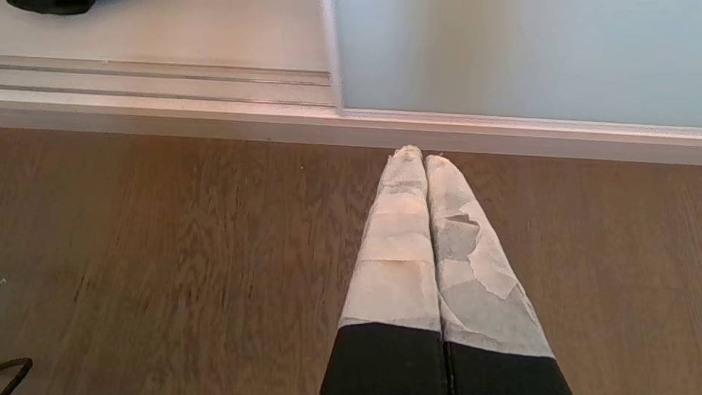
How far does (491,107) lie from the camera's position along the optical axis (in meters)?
0.708

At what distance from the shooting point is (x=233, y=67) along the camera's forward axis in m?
0.804

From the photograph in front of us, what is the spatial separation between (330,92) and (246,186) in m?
0.206

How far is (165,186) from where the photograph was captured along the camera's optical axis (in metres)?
0.794

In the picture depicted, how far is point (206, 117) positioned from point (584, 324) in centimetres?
66.3

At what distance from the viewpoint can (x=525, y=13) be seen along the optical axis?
55.0 centimetres

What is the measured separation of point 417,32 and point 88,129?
596 mm

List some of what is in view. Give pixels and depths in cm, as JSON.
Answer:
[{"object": "wooden floor", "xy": [159, 259], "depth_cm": 74.1}]

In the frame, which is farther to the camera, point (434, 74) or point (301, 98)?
point (301, 98)

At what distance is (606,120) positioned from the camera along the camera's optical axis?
0.709 meters

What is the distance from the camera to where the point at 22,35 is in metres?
0.845

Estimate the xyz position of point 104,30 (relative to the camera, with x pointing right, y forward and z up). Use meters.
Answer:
(-0.424, 0.842, 0.288)

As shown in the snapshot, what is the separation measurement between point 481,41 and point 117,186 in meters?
0.608

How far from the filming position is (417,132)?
0.765 metres

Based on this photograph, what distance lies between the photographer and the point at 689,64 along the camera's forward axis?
596 mm

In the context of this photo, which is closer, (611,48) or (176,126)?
(611,48)

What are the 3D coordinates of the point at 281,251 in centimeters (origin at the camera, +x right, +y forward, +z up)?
(-10.4, 73.8, -8.3)

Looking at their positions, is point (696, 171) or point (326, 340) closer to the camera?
point (326, 340)
